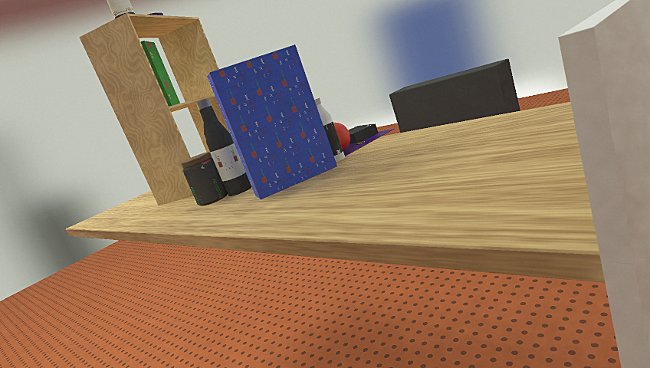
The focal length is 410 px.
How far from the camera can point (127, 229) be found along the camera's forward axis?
1.04 m

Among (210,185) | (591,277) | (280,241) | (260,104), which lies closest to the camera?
(591,277)

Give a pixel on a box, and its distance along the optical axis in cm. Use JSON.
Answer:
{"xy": [273, 120], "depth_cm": 84.2}

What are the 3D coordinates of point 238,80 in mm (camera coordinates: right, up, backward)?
(-170, 202, -808)

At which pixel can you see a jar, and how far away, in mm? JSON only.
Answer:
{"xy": [204, 179], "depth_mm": 971}

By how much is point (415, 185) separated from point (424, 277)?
4.733 feet

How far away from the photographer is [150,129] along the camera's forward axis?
1.14 m

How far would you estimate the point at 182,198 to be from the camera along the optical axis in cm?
119.3

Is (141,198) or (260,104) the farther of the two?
(141,198)

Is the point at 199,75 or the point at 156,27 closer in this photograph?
the point at 156,27

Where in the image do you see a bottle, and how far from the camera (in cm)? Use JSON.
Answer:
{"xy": [224, 152], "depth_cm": 96.4}

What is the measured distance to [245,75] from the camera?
2.666ft

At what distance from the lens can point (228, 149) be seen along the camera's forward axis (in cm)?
96.7

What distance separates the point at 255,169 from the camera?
84.2 cm

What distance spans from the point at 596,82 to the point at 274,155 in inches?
25.52

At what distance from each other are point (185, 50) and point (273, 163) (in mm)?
767

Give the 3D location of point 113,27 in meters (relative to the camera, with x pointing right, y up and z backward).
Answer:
(-0.546, 0.404, -1.068)

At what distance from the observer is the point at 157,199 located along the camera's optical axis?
1.22 m

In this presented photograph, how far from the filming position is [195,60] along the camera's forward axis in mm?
1398

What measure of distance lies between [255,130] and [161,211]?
0.46m
